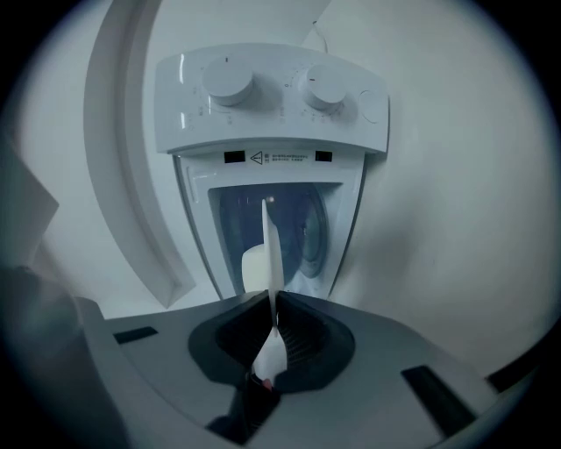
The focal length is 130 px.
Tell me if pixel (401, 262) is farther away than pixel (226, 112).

yes

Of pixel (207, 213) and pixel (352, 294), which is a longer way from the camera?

pixel (352, 294)

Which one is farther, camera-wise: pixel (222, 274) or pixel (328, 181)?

pixel (222, 274)

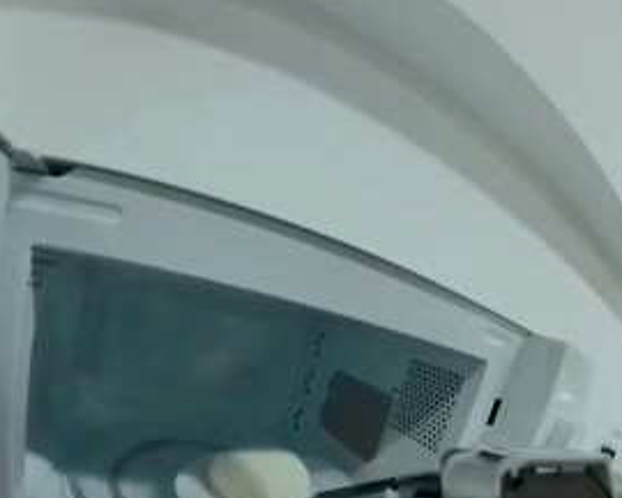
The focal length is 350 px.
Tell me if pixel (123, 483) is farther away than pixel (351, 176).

no

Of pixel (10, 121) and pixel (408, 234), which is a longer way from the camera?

pixel (408, 234)

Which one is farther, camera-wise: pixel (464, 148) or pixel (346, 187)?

pixel (464, 148)

